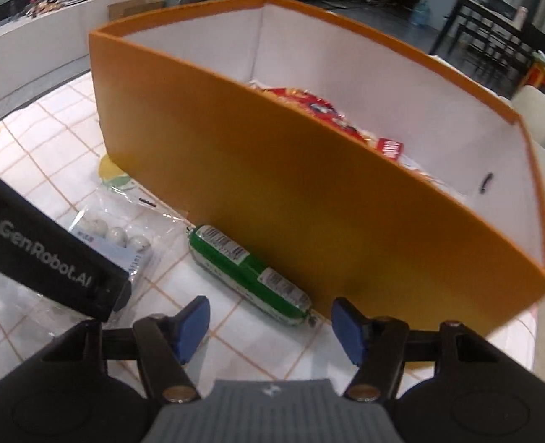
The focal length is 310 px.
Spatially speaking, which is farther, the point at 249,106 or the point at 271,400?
the point at 249,106

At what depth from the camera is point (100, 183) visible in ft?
0.72

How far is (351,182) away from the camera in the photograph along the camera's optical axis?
11.6 cm

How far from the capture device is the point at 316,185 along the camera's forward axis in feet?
0.42

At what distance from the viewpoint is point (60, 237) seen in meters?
0.09

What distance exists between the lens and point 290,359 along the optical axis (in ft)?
0.54

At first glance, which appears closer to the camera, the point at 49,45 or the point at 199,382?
the point at 199,382

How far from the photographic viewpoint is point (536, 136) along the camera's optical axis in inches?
22.37

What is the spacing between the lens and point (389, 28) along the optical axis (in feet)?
9.22

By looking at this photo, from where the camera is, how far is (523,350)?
0.19 m

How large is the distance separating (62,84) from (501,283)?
152.4cm

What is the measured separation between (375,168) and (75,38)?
1700 mm

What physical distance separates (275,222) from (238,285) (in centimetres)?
4.5

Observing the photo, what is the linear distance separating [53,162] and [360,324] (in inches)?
10.64

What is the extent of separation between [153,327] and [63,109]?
12.27 inches

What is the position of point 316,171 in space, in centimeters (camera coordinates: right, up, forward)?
(1.7, 2.0, 12.3)

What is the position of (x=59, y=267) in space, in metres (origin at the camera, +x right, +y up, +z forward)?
(-0.076, -0.016, 0.093)

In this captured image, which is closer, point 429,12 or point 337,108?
point 337,108

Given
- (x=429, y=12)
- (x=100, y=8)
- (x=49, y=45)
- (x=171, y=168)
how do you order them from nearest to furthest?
(x=171, y=168), (x=49, y=45), (x=100, y=8), (x=429, y=12)

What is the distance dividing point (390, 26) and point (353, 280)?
379.0 cm

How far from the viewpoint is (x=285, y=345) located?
17.0 centimetres

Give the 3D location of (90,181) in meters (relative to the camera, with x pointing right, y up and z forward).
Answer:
(-0.145, 0.033, 0.220)

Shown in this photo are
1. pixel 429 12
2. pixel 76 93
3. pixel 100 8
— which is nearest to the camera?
pixel 76 93
